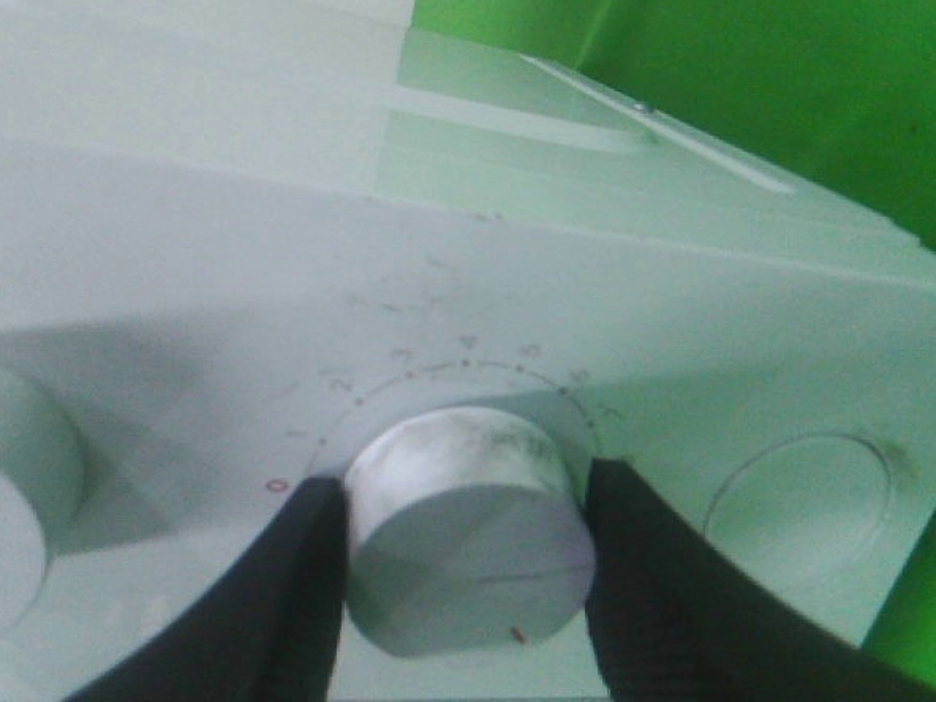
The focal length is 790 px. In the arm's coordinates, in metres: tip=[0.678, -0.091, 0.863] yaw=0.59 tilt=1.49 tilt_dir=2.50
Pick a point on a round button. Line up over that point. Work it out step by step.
Round button: pixel (803, 506)
Where the gripper would land: (447, 537)
Error right in the image ≈ 0.009 m
Error up in the image ≈ 0.010 m
Image right, in the arm's axes = (cos(yaw), sin(yaw)) = (cos(0.59), sin(0.59)) = (0.831, 0.556)
Image up, in the arm's axes = (-sin(yaw), cos(yaw)) = (-0.556, 0.831)
Move = error right × image right + error up × image up = 0.009 × (0.831, 0.556) + 0.010 × (-0.556, 0.831) = (0.002, 0.013) m
Goal = tip + move = (0.678, -0.091) + (0.002, 0.013) = (0.680, -0.078) m
Distance to move = √(0.002² + 0.013²) = 0.013 m
Lined up before moving (within 0.02 m)? 0.013 < 0.02, so yes
